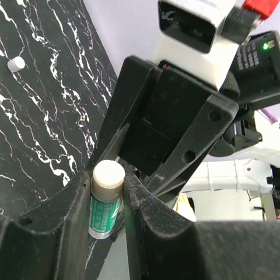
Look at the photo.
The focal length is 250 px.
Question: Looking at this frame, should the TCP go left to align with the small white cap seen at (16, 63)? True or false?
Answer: True

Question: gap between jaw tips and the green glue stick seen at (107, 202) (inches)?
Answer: 0.8 inches

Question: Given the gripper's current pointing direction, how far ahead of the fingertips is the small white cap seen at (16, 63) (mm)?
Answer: 283 millimeters

